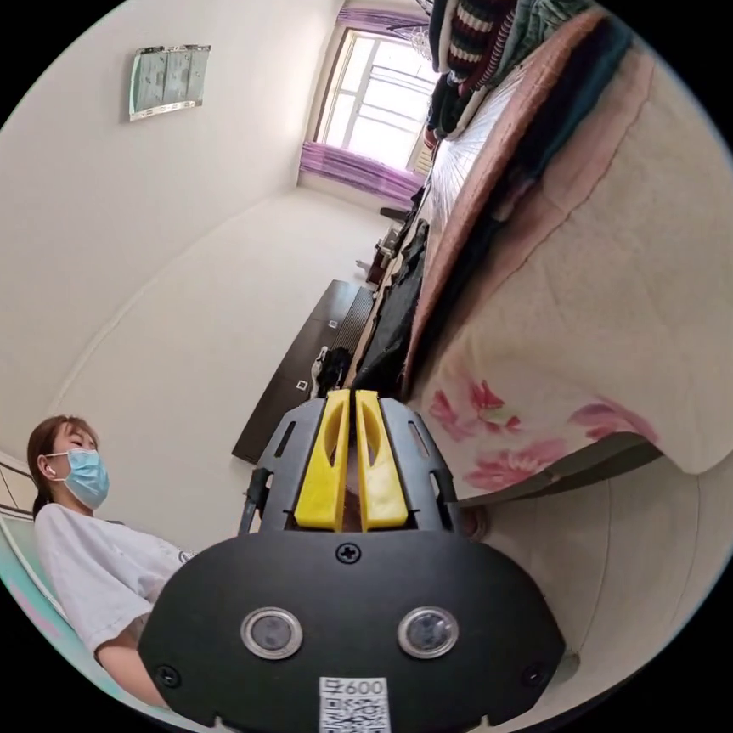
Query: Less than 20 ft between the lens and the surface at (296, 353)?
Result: yep
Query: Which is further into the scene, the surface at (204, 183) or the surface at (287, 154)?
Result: the surface at (287, 154)
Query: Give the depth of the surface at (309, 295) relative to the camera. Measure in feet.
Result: 9.2 ft
